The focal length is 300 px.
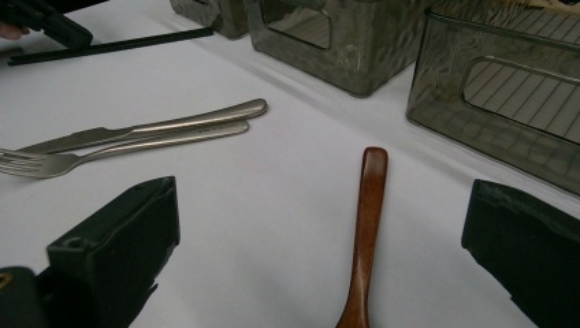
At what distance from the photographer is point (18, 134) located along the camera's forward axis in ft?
0.844

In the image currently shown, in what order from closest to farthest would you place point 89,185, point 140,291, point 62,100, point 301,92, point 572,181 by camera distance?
point 140,291 → point 572,181 → point 89,185 → point 301,92 → point 62,100

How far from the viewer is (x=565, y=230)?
0.198 feet

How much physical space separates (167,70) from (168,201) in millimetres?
270

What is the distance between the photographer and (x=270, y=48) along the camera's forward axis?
291 millimetres

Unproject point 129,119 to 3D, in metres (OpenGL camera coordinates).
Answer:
(-0.138, 0.038, -0.255)

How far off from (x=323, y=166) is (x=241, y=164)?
56 millimetres

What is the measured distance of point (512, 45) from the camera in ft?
0.479

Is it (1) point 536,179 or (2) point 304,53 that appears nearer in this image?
(1) point 536,179

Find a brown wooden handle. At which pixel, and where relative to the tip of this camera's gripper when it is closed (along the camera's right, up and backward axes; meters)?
(365,226), offset (0.032, -0.027, -0.046)

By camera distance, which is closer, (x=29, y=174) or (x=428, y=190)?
(x=428, y=190)

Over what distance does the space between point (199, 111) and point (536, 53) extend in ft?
0.738

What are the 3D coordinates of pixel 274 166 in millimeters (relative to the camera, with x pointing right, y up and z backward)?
(-10, -1, -201)

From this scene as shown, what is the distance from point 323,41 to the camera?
11.69 inches

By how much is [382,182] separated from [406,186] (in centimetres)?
1.6

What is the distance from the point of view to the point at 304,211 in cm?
17.5

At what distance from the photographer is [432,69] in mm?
183

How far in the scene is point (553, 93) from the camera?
0.220 metres
